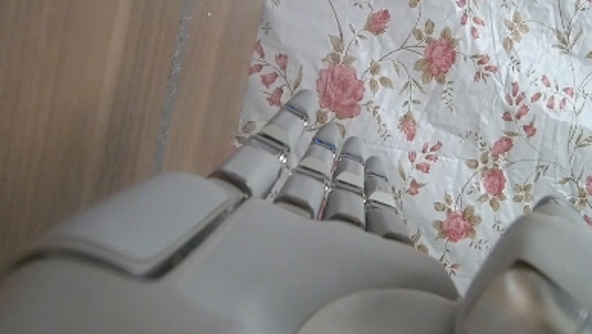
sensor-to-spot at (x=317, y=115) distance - 549 mm
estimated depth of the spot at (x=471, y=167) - 563 mm
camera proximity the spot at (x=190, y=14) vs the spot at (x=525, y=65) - The spot at (x=190, y=14)
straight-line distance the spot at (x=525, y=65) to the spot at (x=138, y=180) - 592 mm
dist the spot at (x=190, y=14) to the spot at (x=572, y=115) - 637 mm
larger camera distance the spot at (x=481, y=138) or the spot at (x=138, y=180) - The spot at (x=481, y=138)
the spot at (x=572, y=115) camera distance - 528 mm
